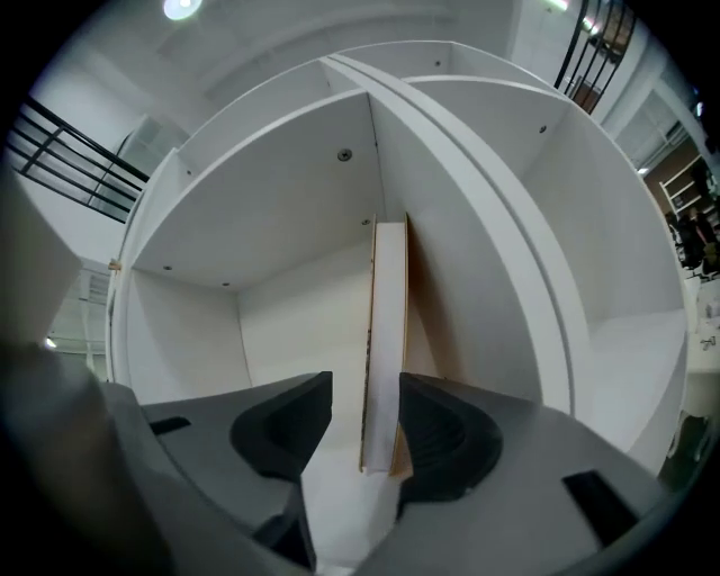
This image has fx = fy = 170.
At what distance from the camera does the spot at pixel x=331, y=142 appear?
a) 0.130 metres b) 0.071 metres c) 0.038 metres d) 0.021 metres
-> a
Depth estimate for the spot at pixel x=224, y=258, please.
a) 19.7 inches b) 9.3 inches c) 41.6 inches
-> b
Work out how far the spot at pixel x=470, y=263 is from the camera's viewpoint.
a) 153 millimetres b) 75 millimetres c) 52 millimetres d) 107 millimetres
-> b
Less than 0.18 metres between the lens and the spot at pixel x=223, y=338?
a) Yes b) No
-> b
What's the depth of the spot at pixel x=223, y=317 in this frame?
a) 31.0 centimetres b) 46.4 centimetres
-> a
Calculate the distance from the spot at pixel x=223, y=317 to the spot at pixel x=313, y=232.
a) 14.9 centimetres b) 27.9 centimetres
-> b
